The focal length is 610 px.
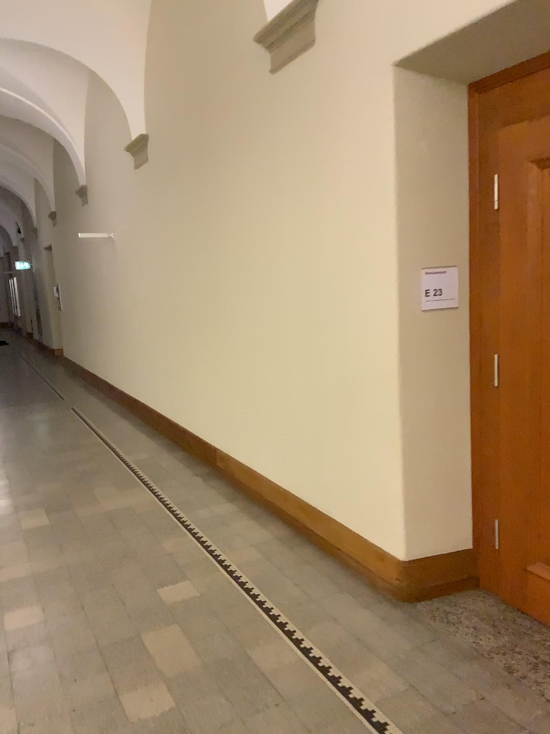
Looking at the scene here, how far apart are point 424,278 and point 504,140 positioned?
724 mm

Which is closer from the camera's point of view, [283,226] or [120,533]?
[283,226]

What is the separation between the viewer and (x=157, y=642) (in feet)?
9.68

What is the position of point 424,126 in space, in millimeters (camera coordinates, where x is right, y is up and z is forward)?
(733, 1135, 2963)

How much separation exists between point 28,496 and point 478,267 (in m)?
3.87

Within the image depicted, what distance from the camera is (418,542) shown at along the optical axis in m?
3.21

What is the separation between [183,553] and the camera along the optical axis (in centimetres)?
388

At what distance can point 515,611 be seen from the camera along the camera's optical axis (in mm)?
3025

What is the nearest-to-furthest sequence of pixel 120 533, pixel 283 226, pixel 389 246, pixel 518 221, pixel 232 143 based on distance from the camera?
pixel 518 221, pixel 389 246, pixel 283 226, pixel 120 533, pixel 232 143

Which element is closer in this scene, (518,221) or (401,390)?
(518,221)

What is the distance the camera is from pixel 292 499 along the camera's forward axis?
4.22 metres

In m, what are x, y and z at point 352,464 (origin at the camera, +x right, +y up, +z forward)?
(0.46, -0.61, 3.54)

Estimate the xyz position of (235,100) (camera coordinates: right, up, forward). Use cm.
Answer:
(-28, 189, 443)

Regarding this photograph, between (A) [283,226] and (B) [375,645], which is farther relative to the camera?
(A) [283,226]

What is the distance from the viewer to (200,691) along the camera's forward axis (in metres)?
2.59

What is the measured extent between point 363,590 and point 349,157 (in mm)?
2333

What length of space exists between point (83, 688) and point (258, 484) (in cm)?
220

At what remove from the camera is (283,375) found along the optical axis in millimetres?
4180

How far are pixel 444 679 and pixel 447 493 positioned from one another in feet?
3.15

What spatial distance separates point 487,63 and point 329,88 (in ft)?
2.93

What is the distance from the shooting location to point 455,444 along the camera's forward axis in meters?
3.26

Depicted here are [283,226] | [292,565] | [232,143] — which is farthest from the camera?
[232,143]

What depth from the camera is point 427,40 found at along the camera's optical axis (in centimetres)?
258
